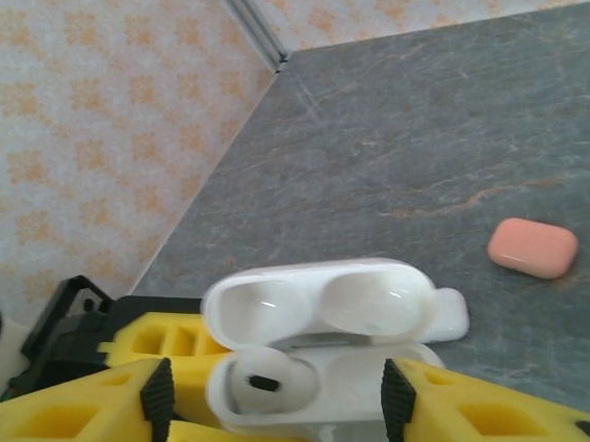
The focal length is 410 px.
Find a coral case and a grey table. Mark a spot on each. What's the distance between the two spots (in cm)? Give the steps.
Coral case: pixel (532, 247), depth ≈ 32.7 cm
Grey table: pixel (438, 134), depth ≈ 47.3 cm
Gap across the image ≈ 12.4 cm
Depth gap = 47.3 - 32.7 = 14.6 cm
Straight-line distance = sqrt(gap across the image^2 + depth gap^2) = sqrt(12.4^2 + 14.6^2) = 19.2 cm
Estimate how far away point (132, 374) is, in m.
0.08
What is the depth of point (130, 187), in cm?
71.6
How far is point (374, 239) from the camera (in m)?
0.44
